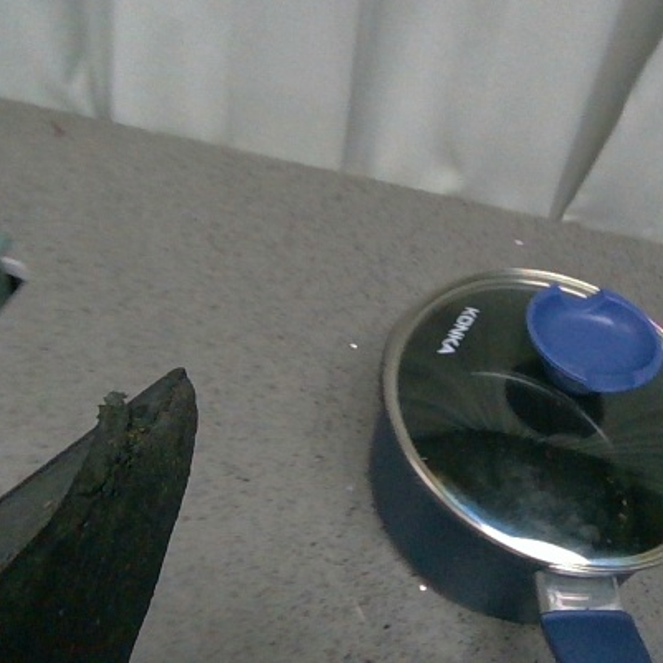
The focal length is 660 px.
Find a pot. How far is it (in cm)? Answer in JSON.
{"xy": [528, 488], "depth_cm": 28.0}
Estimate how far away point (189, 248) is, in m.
0.48
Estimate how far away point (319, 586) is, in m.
0.32
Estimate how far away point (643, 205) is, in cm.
56.3
